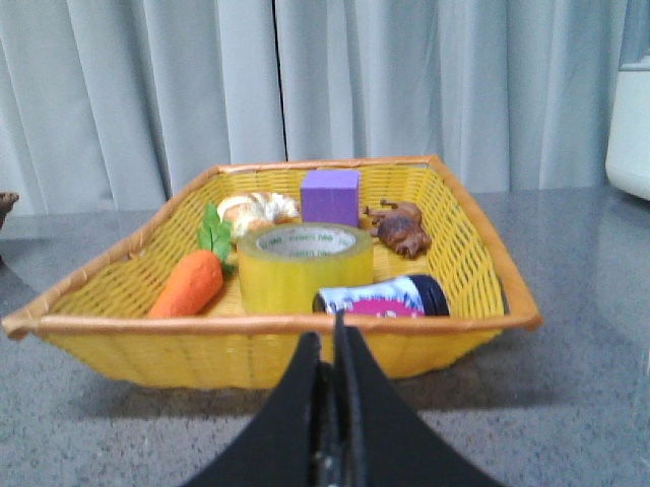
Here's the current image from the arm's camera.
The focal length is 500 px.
> After mirroring the image top-to-bottom, on which side of the gripper, right or left, would the toy carrot sit?
Left
> If I rotate the picture 270 degrees clockwise, is the gripper above or below the toy carrot?
Above
